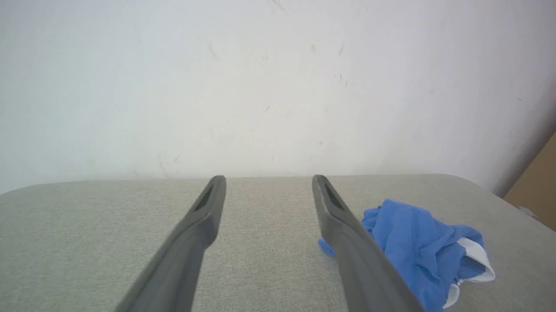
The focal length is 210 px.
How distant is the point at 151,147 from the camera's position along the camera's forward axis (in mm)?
469

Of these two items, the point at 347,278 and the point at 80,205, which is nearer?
the point at 347,278

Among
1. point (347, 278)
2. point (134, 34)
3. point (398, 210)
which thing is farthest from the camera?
point (134, 34)

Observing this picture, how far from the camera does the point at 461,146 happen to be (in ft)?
2.216

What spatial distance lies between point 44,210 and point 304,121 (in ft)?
1.632

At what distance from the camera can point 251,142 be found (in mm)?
514

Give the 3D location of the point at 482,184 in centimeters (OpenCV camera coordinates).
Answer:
(83.4, 7.3, 82.0)

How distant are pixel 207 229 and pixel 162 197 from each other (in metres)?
0.317

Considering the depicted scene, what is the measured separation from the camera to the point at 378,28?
43.9 cm

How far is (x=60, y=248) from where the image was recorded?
9.65 inches

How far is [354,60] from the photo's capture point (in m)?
0.463

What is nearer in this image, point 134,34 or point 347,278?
point 347,278

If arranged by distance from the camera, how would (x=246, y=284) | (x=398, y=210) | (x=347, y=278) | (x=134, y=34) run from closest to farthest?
1. (x=347, y=278)
2. (x=246, y=284)
3. (x=398, y=210)
4. (x=134, y=34)

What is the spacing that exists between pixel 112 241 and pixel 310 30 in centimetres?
48.2

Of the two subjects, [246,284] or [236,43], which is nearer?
[246,284]

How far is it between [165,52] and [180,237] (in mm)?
426

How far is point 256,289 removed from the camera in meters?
0.229

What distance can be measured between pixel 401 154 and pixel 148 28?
2.280 feet

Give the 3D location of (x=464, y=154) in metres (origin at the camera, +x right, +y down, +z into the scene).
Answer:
(0.645, -0.042, 0.700)

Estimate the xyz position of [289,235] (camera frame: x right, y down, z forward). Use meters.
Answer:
(0.019, 0.098, 0.300)

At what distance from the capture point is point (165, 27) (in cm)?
36.2

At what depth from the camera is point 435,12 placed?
0.442m

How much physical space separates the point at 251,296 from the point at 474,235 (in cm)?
28.7
